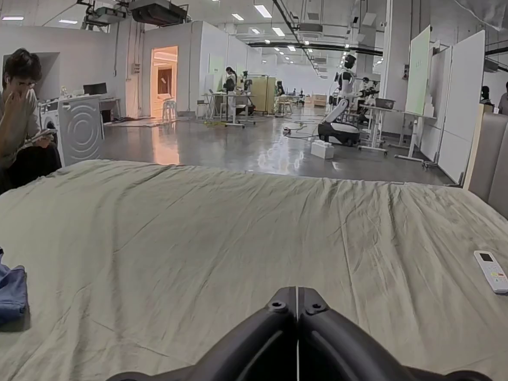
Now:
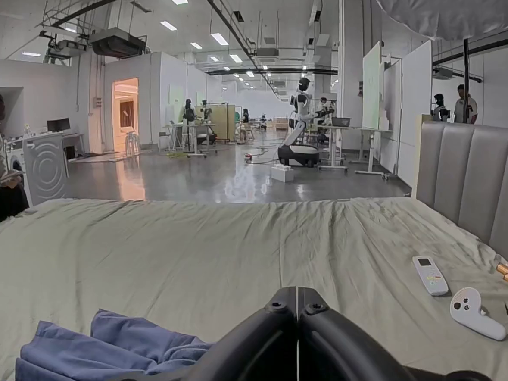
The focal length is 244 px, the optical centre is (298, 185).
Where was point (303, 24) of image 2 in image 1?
[349, 2]
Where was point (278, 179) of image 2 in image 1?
[317, 155]
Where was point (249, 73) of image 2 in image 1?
[291, 47]
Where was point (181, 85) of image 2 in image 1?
[222, 55]
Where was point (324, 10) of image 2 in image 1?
out of view
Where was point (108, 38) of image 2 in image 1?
[148, 5]
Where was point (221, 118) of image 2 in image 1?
[261, 90]
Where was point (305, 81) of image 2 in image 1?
[351, 58]
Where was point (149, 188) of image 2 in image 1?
[183, 154]
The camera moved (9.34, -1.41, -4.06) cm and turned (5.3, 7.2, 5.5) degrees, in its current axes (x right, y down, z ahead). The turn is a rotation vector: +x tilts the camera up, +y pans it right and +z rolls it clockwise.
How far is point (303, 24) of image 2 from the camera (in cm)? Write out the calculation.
Match in image 1: (349, 2)
Lens distortion: too large to triangulate
Estimated depth ≈ 656.5 cm
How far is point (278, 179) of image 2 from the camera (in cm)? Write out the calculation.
Match in image 1: (317, 155)
Lens distortion: small
Without the rotation = (317, 155) rotated by (-5.3, -7.2, -5.5) degrees = (284, 178)
Disparity in x = 284 - 278 = 6 px, too small to triangulate
Estimated depth ≈ 337.3 cm
